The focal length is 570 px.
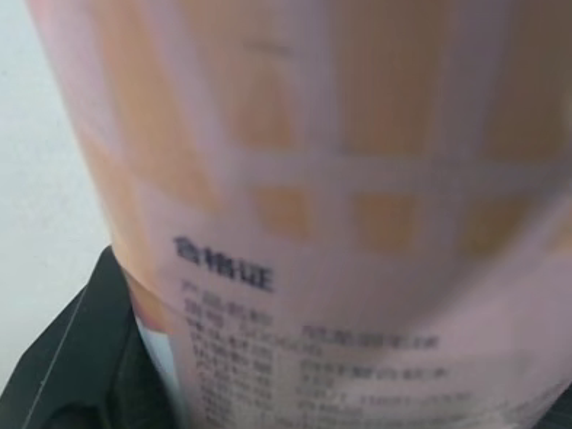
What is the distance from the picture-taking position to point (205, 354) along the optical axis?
56mm

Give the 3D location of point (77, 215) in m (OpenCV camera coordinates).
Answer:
(-0.049, 0.000, 0.134)

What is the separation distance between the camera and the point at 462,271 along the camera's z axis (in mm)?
54

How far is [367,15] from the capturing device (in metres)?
0.043

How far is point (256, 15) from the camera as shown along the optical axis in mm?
44

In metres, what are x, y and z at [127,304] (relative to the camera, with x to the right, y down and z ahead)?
(-0.018, 0.010, 0.065)

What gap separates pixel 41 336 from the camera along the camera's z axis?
6.4 cm

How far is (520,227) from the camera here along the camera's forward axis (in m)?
0.052

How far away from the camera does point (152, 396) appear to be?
0.215 feet

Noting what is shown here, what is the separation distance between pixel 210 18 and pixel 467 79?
0.021 m

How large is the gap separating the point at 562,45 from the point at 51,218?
0.390 feet

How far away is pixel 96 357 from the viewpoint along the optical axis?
61 mm

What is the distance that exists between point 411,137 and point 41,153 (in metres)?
0.118

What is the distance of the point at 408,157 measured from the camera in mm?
48

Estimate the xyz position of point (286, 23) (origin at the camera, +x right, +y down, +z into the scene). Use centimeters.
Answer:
(0.0, -1.5, 4.4)
